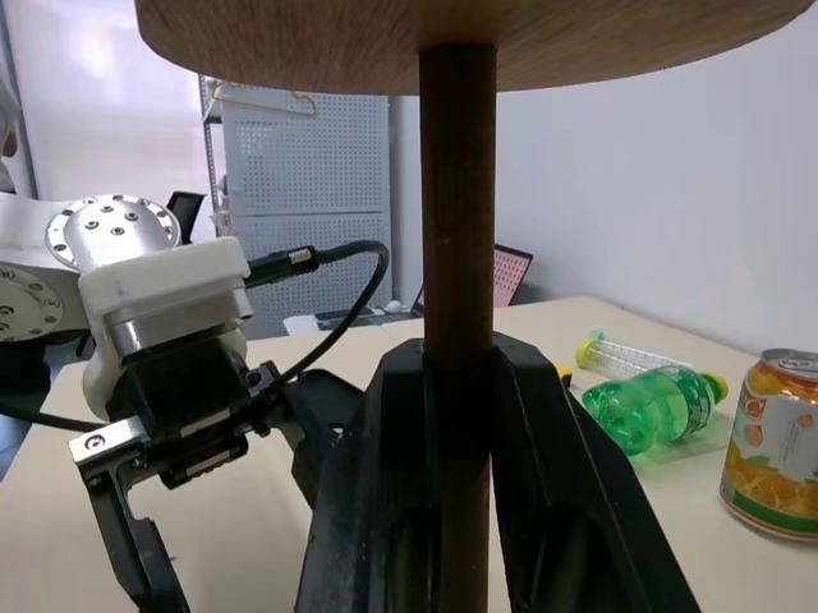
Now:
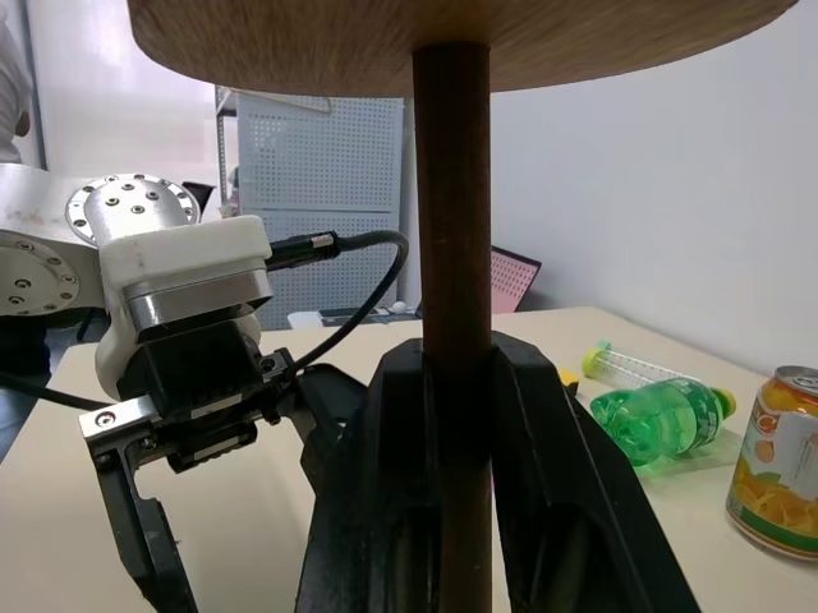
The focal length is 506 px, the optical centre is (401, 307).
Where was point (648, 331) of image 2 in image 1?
[641, 318]
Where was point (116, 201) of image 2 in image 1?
[96, 223]
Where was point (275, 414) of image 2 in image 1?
[264, 426]
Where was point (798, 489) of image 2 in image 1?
[787, 471]
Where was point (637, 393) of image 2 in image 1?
[628, 384]
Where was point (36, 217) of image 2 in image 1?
[15, 244]
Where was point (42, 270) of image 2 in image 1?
[25, 296]
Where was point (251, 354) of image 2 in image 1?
[237, 369]
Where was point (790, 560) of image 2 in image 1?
[784, 540]
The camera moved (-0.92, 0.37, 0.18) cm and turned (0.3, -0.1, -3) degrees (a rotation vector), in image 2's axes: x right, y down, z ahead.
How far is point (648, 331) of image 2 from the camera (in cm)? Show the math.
Same point in image 1: (641, 318)
Lens distortion: small
Corrected for the turn = (641, 318) rotated by (-0.3, 0.1, 3) degrees = (641, 333)
Shift in x = 641 - 648 = -7 px, too small to triangulate
Depth by eye ≈ 78.1 cm
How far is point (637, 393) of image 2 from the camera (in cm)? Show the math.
Same point in image 1: (628, 384)
Lens distortion: small
Corrected for the turn = (628, 384) rotated by (-0.3, 0.1, 3) degrees = (625, 399)
Shift in x = 625 - 637 = -12 px
Pixels from centre = 625 - 401 = 224 px
Depth = (focal length * move right - pixels from centre * move ahead) / shift = (506 * (-0.92) - 224 * 0.18) / (-12) = (-465.52 - 40.32) / (-12) = -505.84 / (-12) = 42.2 cm
